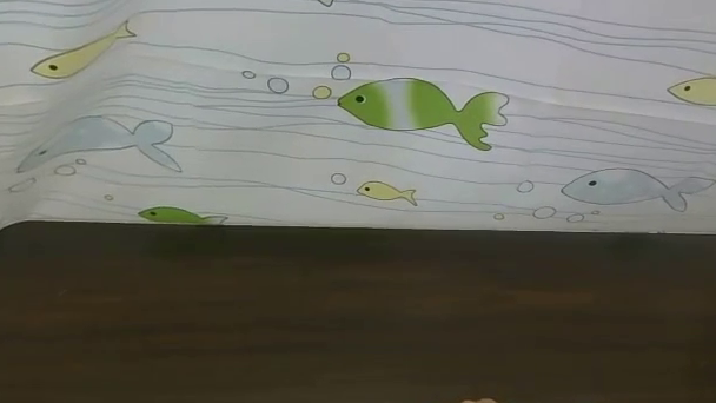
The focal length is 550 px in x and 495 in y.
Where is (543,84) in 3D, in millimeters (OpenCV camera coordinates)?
(183, -128, 523)

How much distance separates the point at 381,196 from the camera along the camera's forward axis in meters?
0.64

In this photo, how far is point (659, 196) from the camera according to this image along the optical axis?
612 millimetres

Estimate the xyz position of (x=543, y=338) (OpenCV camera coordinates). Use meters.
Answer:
(0.202, 0.164, 0.571)

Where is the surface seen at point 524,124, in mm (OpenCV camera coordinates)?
(175, -90, 560)

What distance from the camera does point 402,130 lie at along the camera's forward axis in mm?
580

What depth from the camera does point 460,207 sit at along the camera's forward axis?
2.109 feet

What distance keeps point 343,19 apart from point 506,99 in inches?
7.19

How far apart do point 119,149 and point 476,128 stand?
384mm

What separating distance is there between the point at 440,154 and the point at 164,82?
28.6 centimetres

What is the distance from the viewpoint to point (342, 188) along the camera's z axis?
0.64 meters

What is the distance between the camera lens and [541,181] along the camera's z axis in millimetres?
605

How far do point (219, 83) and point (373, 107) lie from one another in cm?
15.1

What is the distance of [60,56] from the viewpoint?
468mm

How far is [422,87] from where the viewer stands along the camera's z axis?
21.55 inches

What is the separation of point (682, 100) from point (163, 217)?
0.59 metres

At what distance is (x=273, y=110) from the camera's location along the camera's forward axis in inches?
22.41
